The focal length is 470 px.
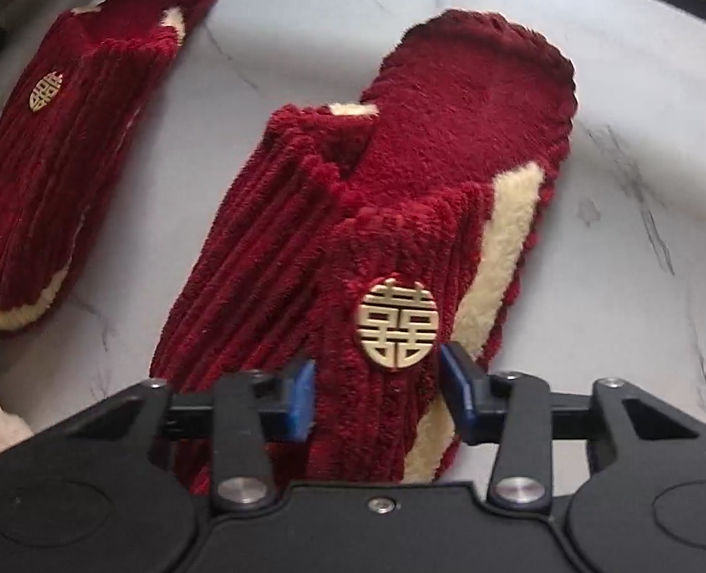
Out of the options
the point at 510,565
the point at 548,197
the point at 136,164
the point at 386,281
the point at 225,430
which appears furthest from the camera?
the point at 136,164

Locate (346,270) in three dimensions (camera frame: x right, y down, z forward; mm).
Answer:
(-2, -4, 129)

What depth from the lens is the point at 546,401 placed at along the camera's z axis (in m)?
0.084

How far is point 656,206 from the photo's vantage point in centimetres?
18.9

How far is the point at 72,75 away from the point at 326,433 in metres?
0.236

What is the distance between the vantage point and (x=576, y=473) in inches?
6.66

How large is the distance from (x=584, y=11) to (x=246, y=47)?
0.197 m

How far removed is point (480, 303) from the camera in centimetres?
15.0

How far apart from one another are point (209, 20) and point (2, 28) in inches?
8.45

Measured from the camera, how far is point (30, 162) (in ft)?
0.613

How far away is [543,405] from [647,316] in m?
0.137

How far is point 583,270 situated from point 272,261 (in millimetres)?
132

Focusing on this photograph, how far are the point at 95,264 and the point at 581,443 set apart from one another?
9.71 inches

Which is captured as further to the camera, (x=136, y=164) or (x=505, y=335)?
(x=136, y=164)

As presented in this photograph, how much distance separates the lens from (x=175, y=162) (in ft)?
0.754

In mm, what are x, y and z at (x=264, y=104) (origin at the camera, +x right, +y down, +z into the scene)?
(-46, -93, 229)

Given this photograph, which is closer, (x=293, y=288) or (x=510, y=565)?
(x=510, y=565)

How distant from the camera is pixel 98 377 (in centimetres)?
21.3

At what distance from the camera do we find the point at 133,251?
8.80 inches

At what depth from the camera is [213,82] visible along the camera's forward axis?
9.35 inches

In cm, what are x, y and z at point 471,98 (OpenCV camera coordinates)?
(4.5, -7.1, 16.6)

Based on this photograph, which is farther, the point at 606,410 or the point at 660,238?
the point at 660,238

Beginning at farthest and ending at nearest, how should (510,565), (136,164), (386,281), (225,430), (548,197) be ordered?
(136,164) > (548,197) > (386,281) > (225,430) > (510,565)
